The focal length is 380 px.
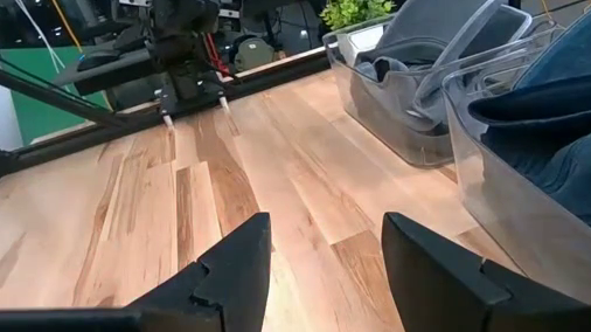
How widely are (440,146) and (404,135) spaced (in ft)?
0.12

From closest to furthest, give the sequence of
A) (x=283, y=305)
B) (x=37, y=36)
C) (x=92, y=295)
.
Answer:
1. (x=283, y=305)
2. (x=92, y=295)
3. (x=37, y=36)

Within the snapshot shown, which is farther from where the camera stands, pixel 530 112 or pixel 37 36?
pixel 37 36

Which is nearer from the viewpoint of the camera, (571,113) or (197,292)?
(197,292)

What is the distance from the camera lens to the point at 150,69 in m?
1.08

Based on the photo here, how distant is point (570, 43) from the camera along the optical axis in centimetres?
26.0

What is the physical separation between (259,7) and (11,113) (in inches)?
113.82

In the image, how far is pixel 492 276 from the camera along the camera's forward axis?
6.8cm

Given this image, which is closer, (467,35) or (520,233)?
(520,233)

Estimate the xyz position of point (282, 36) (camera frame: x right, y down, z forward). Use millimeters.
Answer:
(-123, -1186, 3472)

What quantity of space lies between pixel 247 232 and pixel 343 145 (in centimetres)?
38.7

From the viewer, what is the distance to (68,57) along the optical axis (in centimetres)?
313.4

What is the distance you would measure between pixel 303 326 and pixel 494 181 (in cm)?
16.1

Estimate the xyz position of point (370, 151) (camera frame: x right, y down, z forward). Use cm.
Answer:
(8.7, -1.7, 43.8)

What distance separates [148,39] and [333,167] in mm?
431

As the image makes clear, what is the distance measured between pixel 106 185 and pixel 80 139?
214 mm

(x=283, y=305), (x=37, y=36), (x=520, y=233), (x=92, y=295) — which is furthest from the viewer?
(x=37, y=36)

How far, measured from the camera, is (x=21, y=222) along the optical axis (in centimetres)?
49.3

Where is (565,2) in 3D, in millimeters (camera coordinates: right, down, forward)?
(2563, -1546, 3536)

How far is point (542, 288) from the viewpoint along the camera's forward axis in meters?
0.06

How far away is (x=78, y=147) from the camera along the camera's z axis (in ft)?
2.25

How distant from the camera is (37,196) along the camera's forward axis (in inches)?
21.65

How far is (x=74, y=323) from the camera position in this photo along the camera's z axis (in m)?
0.03
